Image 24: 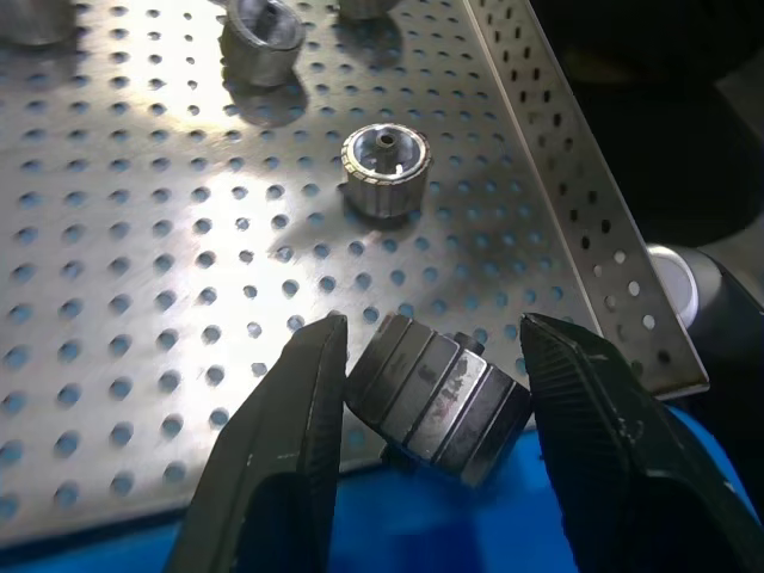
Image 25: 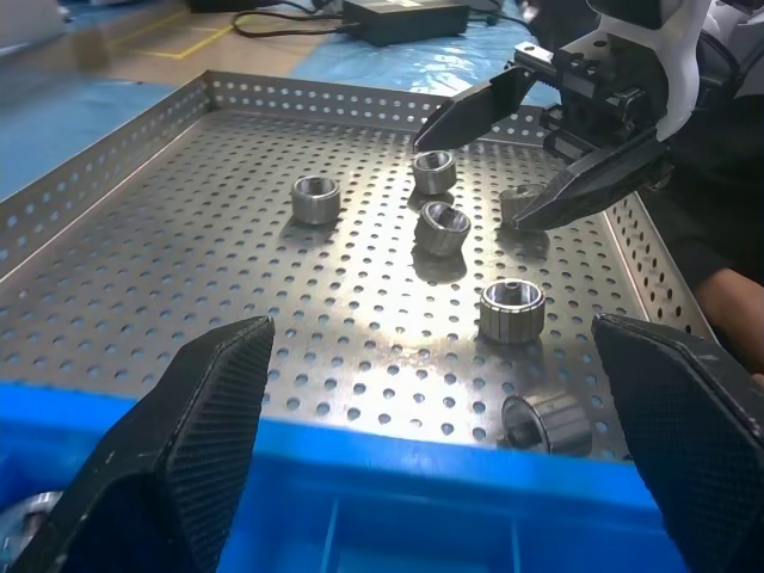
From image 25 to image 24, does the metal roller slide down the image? No.
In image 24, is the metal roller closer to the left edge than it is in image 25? Yes.
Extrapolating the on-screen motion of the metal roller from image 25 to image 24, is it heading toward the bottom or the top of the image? The top.
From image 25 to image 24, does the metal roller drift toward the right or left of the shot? Left.
